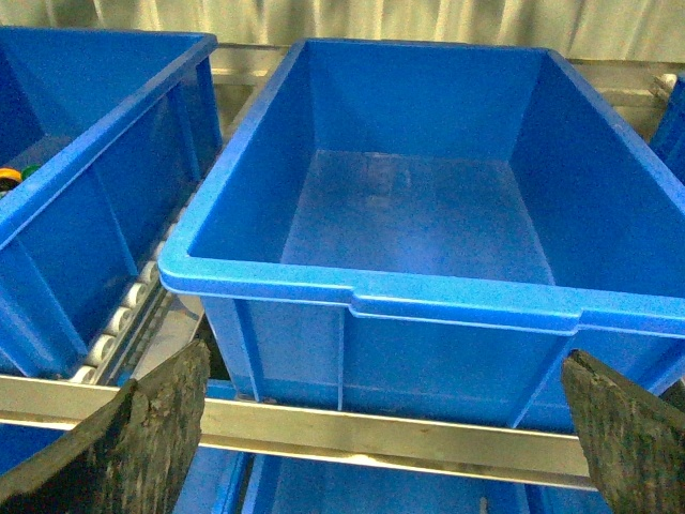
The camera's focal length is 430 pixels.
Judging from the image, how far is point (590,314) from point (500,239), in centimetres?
33.2
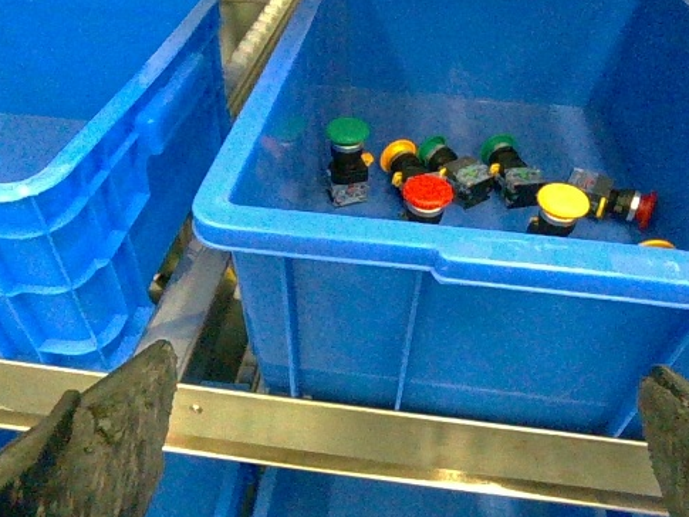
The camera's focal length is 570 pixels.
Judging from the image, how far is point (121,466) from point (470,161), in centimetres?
52.2
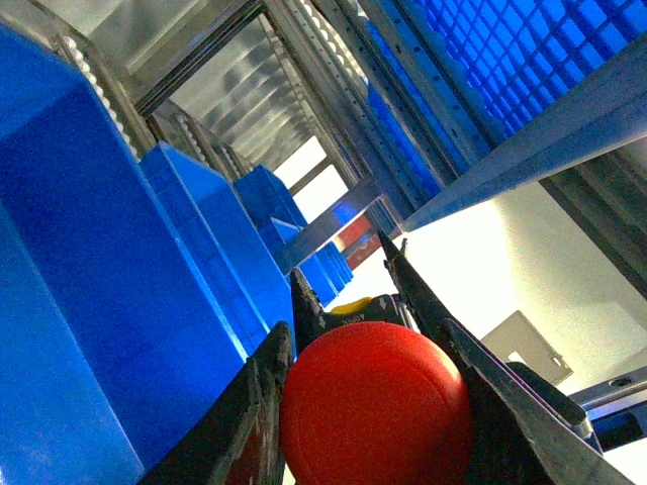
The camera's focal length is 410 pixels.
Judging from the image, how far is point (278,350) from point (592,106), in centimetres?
16.8
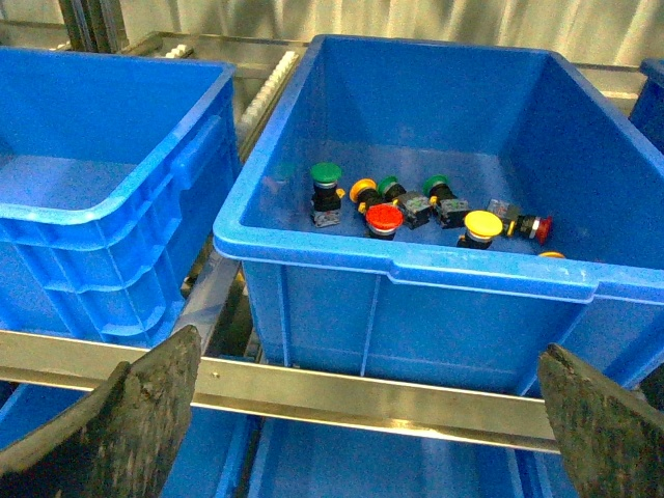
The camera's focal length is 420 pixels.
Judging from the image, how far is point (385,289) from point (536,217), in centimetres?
34.0
